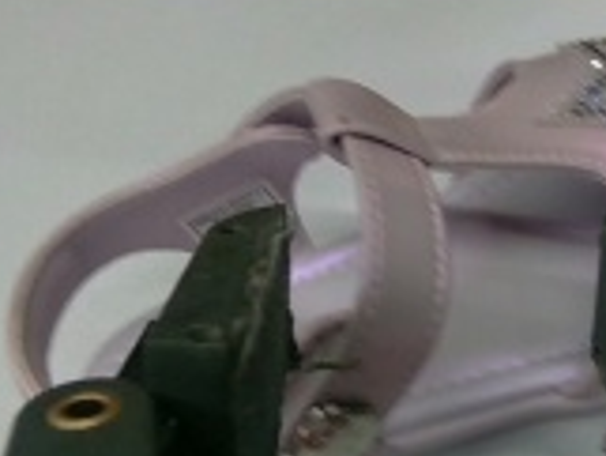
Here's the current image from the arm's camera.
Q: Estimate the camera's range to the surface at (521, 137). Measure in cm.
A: About 13.1 centimetres
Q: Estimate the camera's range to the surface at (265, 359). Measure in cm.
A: About 8.0 centimetres
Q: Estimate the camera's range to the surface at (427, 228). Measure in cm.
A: About 10.4 centimetres
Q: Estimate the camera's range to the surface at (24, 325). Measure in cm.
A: About 14.0 centimetres
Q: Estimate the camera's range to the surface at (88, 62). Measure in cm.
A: About 27.9 centimetres
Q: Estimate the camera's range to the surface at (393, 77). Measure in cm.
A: About 23.4 centimetres
